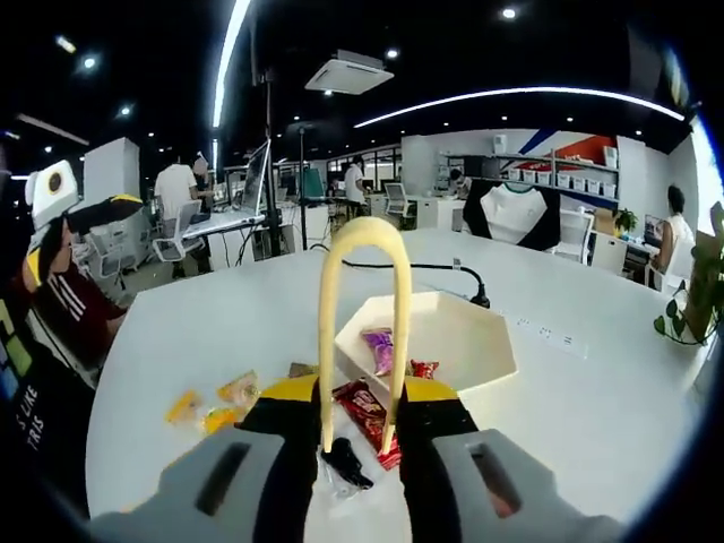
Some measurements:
Question: How far are the purple packet near <379, 348> and point <358, 420> from each other?
Answer: 8.8 cm

Question: Determine the distance from point <454, 356> to the beige hexagonal container near <475, 339>.
Answer: 4.5 cm

Question: Estimate the extra distance from the camera to the beige hexagonal container near <475, 339> compared with point <326, 355>.
Answer: 19.5 cm

Question: Report the point-to-point distance between point <527, 189> and the red packet near <368, 413>.
Answer: 105.9 cm

Question: Need the closer of the red packet near <368, 413> and the purple packet near <379, 348> to the camera.
Answer: The red packet

Question: Find the distance between point <491, 217> and point <477, 424>.
Answer: 96.0 cm

Question: What's the camera depth reading for point <343, 313>?
Answer: 36.4 cm

Question: Give me the range from the camera to point <527, 189>.
Answer: 79.3 cm

